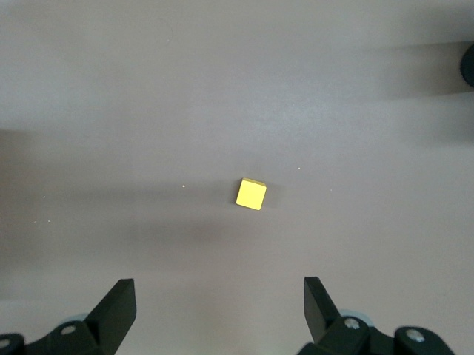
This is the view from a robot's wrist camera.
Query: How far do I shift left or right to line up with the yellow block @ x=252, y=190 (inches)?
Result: 1.6 right
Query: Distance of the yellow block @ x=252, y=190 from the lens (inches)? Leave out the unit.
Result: 21.9
